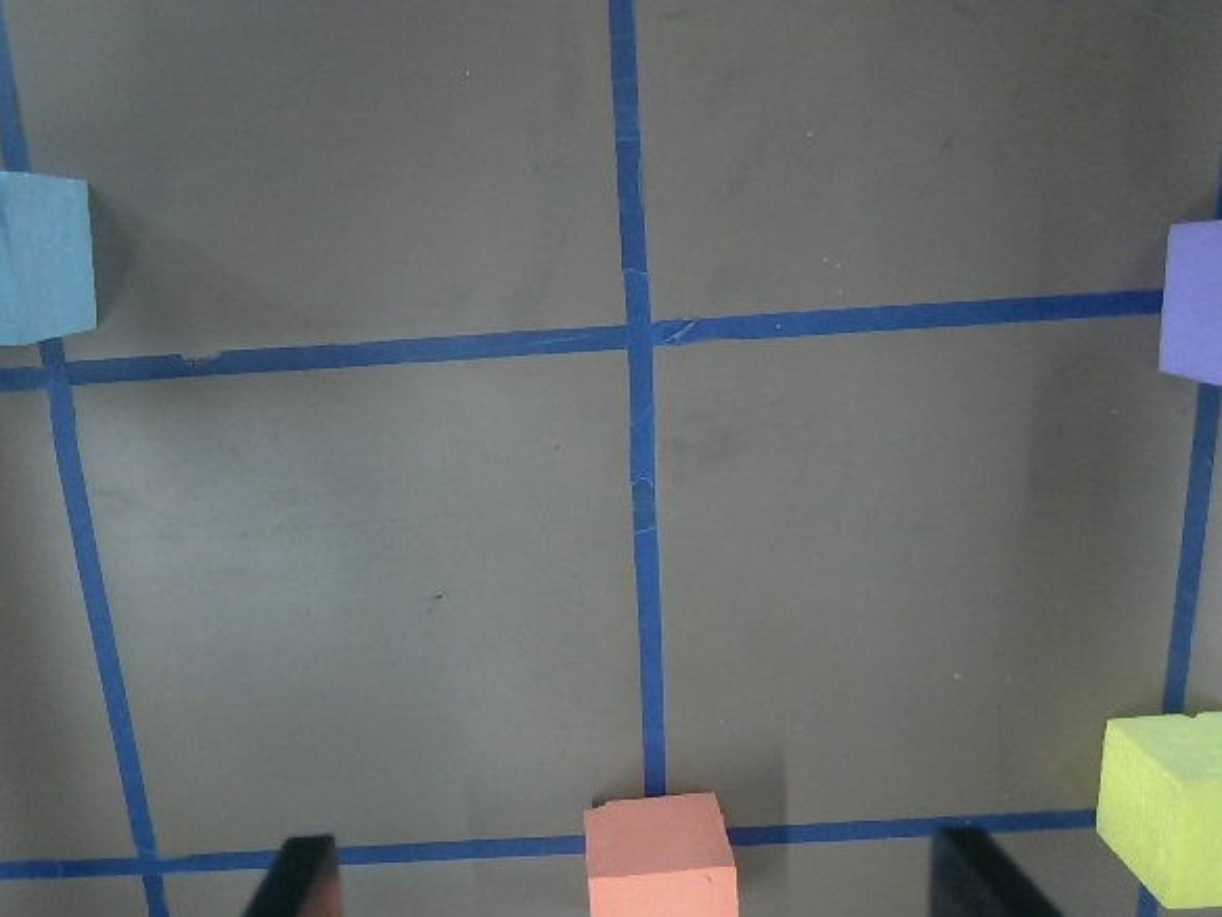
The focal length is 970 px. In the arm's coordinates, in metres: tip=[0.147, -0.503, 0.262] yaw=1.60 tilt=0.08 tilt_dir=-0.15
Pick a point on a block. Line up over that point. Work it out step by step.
Block: pixel (658, 853)
Spot straight below the gripper: (594, 516)
Offset right in the image: about 0.024 m
Offset up in the image: about -0.140 m
Image right, in the arm's axes = (cos(yaw), sin(yaw)) = (cos(1.60), sin(1.60)) = (-0.029, 1.000)
Image up, in the arm's axes = (-sin(yaw), cos(yaw)) = (-1.000, -0.029)
Move = offset right * image right + offset up * image up = 0.024 * (-0.029, 1.000) + (-0.140) * (-1.000, -0.029) = (0.139, 0.028) m
Goal = tip + move = (0.147, -0.503) + (0.139, 0.028) = (0.286, -0.475) m
Length of the move = sqrt(0.139^2 + 0.028^2) = 0.142 m
Lined up before moving (within 0.02 m)? 0.142 >= 0.02, so no
